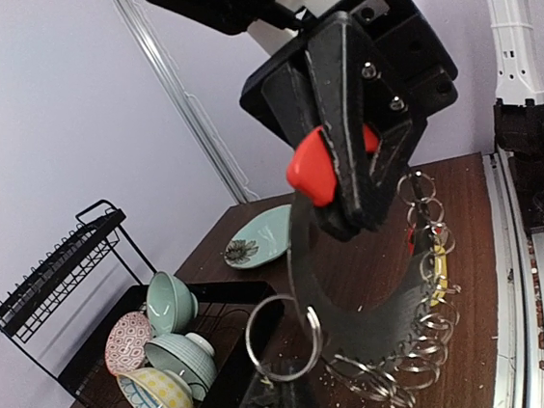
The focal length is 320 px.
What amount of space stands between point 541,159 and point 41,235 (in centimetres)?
87.4

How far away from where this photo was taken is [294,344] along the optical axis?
41.2cm

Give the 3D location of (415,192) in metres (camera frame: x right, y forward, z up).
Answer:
(0.079, 0.166, 0.006)

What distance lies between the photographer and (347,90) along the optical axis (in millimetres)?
106

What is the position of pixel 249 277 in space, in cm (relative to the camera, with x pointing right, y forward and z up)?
(-4.3, 60.4, -13.9)

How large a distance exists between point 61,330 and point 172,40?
766 mm

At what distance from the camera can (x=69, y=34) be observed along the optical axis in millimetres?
632

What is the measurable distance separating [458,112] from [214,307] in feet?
1.942

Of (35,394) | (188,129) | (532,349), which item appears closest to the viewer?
(532,349)

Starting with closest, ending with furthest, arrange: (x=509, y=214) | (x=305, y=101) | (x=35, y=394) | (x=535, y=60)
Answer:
(x=305, y=101), (x=535, y=60), (x=509, y=214), (x=35, y=394)

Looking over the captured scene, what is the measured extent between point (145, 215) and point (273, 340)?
476 millimetres

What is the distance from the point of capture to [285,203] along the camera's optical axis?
0.804m

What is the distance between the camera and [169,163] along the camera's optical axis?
32.88 inches

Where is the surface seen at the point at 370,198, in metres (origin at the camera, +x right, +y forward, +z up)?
(0.031, 0.100, 0.002)

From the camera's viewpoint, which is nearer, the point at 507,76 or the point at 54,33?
the point at 507,76

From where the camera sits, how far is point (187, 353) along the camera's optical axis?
35.3 cm

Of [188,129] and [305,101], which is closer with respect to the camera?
[305,101]

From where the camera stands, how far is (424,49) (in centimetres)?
12.2

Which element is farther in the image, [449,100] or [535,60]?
[535,60]

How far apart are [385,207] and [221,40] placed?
0.761m

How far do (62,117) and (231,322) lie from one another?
1.888 ft

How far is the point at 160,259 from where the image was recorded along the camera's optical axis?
765 mm

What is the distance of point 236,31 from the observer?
0.122 m
